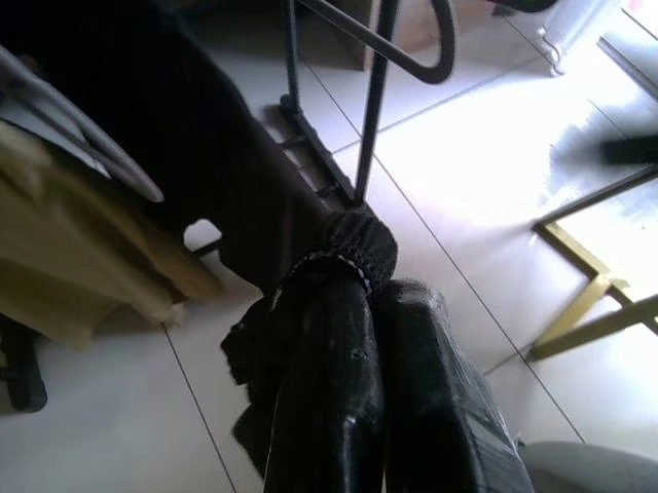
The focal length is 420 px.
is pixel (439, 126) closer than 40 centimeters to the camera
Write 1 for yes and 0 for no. 0
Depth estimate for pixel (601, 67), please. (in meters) 1.132
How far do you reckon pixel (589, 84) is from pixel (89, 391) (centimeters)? 140.2
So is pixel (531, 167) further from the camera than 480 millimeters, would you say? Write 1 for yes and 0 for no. 1
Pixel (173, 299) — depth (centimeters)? 69.5
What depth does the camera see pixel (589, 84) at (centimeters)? 111.3
